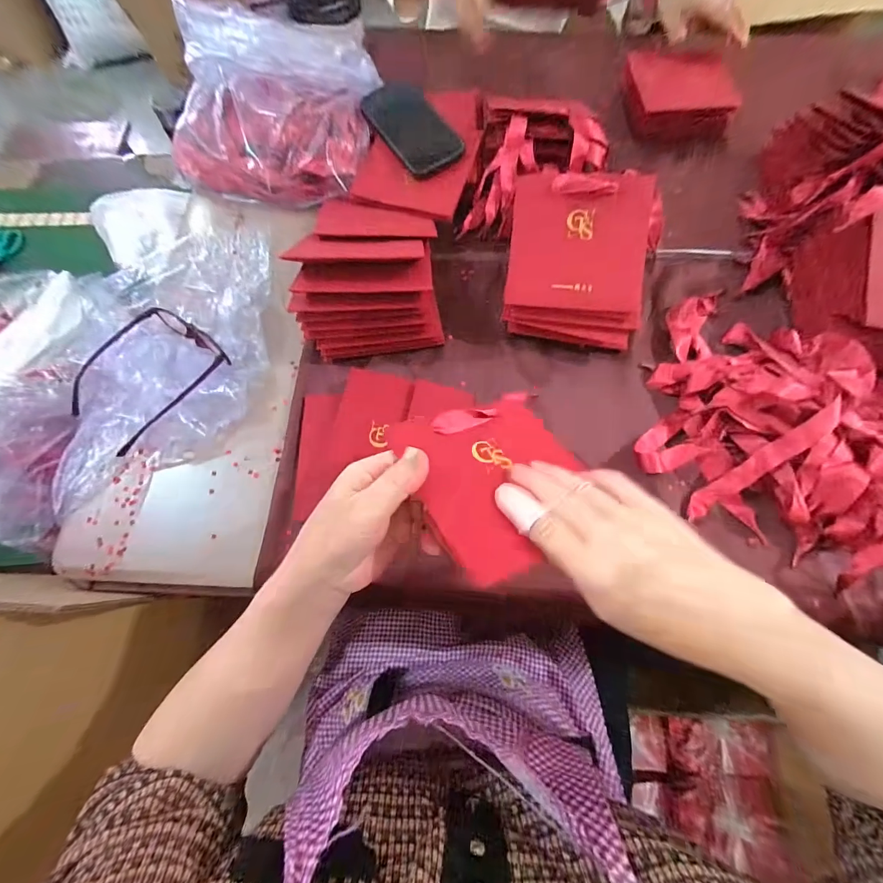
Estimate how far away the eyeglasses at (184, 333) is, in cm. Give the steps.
Opposite edges: (76, 418), (188, 322)
True size ~ 15.8 cm
Size in pixels = sqrt((188 - 76)**2 + (418 - 322)**2) = 148 px
Focal length ~ 380 px
Distance from the camera = focal length * true size / size in pixels = 380 * 15.8 / 148 = 40.6 cm
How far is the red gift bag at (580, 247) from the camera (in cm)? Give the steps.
Opposite edges: (509, 250), (648, 250)
True size ~ 15.0 cm
Size in pixels = 648 - 509 = 139 px
Distance from the camera = focal length * true size / size in pixels = 380 * 15.0 / 139 = 41.0 cm
